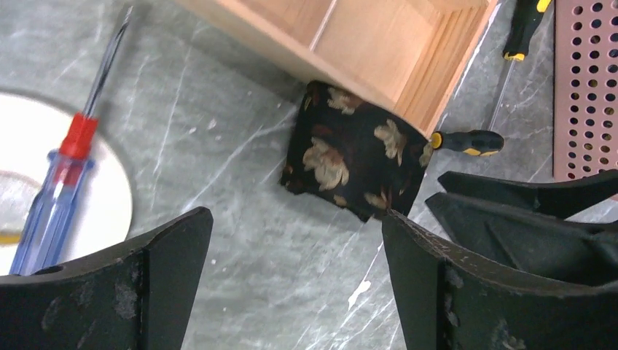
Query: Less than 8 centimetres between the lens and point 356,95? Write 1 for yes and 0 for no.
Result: 0
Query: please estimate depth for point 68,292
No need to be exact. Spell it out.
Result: Six centimetres.
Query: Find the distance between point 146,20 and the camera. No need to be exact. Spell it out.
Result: Eighteen centimetres.
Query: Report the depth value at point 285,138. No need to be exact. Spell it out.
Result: Twenty-four centimetres.
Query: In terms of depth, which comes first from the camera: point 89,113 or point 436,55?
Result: Point 89,113.
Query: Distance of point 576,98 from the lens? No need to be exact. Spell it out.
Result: Thirty-five centimetres.
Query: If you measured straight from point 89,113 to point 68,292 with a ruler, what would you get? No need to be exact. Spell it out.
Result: Fifteen centimetres.
